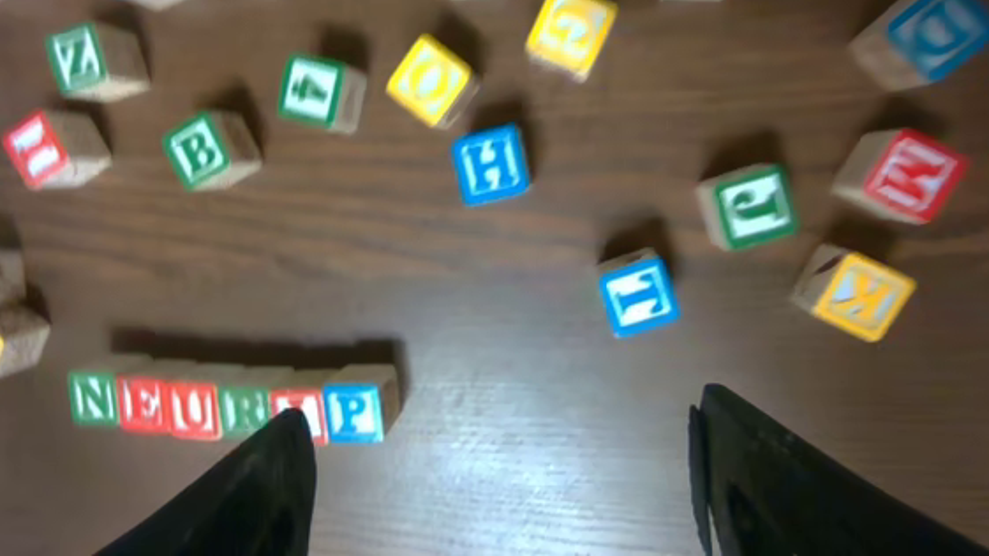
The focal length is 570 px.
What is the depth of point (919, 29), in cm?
22.7
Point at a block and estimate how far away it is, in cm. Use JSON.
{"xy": [938, 27], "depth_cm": 22.6}
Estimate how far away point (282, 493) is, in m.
0.08
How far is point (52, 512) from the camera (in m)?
0.37
